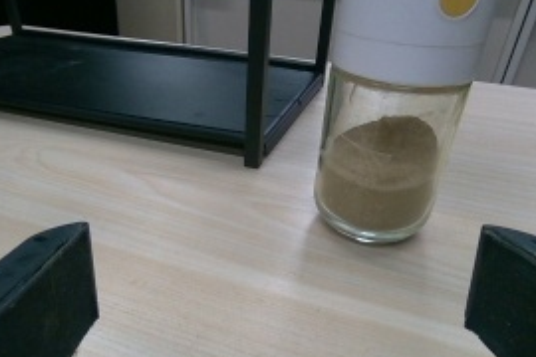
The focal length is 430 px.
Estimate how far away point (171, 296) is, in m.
0.18
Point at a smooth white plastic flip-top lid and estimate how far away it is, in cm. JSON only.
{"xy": [413, 18], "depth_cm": 15.4}
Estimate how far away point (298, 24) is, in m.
1.59
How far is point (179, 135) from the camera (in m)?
0.32
